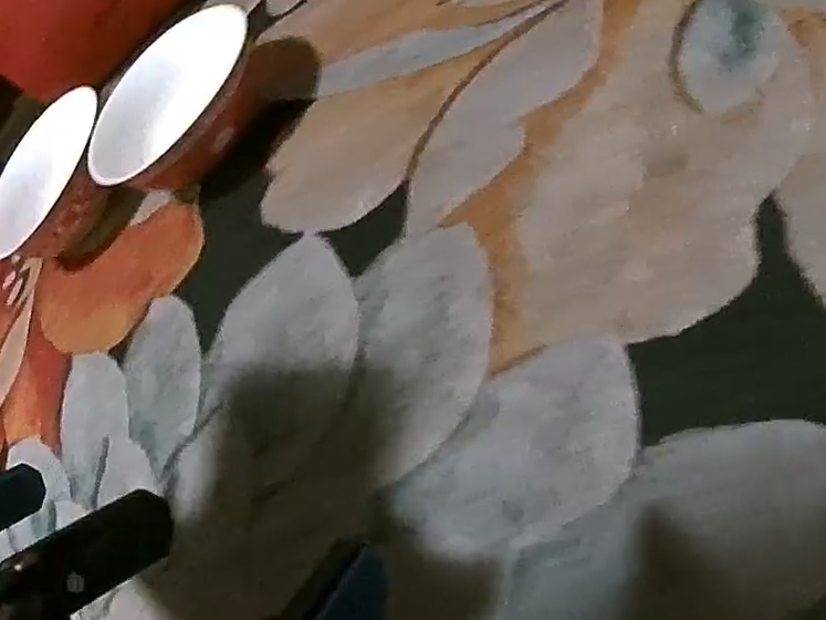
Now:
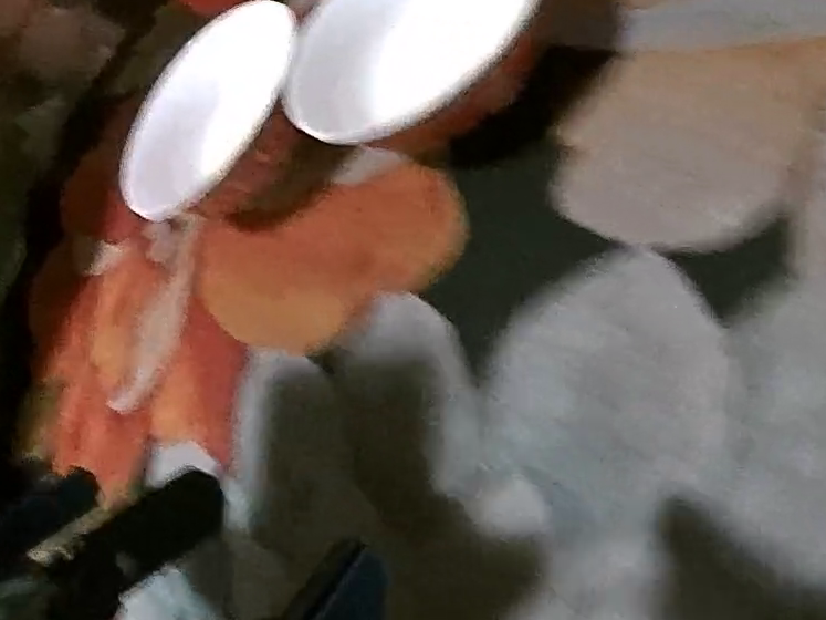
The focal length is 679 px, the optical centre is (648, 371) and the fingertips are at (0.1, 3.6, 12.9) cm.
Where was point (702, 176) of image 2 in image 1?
[352, 176]
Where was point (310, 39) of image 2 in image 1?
[103, 113]
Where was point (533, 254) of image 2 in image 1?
[247, 254]
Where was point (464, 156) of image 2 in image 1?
[208, 191]
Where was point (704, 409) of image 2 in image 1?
[343, 339]
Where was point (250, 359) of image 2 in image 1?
[72, 365]
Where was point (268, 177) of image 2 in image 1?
[82, 224]
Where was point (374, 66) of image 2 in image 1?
[145, 129]
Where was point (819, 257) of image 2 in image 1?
[420, 217]
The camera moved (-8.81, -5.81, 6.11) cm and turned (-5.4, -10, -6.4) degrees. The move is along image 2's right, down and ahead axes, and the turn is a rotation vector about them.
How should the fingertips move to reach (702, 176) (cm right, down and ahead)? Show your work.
Match in image 1: (352, 176)
Lens distortion: too large to triangulate
Estimated depth ≈ 21.6 cm
Right of the camera ≈ 1.8 cm
Down from the camera ≈ -6.4 cm
Offset = (right, down, depth) − fingertips = (1.8, -6.4, 21.6) − (0.1, 3.6, 12.9) = (1.7, -10.0, 8.7) cm
If I closed now, would that point be between the fingertips? no
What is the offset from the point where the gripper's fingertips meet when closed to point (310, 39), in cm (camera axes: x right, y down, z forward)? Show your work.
Match in image 1: (103, 113)
Lens distortion: too large to triangulate
Estimated depth ≈ 22.8 cm
Right of the camera ≈ -13.8 cm
Down from the camera ≈ -13.5 cm
Offset = (right, down, depth) − fingertips = (-13.8, -13.5, 22.8) − (0.1, 3.6, 12.9) = (-13.9, -17.1, 9.9) cm
If I closed now, would that point be between the fingertips? no
